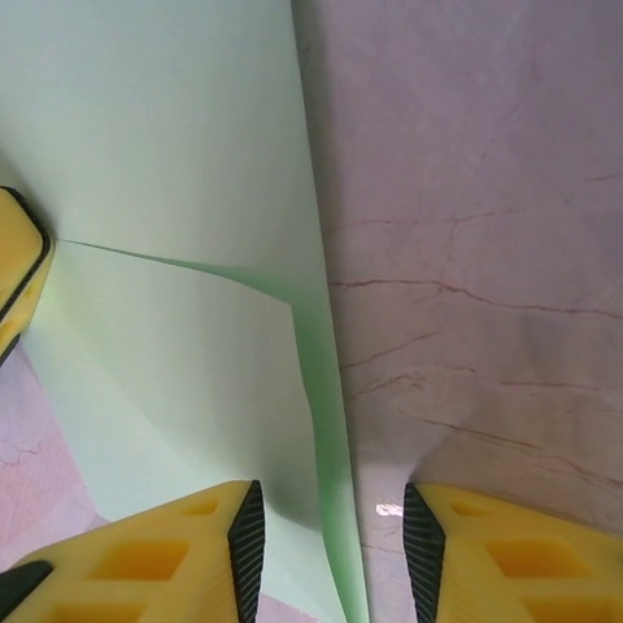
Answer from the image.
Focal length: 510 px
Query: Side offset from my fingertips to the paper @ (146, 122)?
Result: Taken left-right from the claw, the paper @ (146, 122) is located 1.2 in left.
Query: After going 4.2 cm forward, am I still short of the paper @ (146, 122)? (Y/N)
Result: N
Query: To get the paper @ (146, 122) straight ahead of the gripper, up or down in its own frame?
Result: For pointing at the paper @ (146, 122), the required vertical shift in gripper coordinates is up.
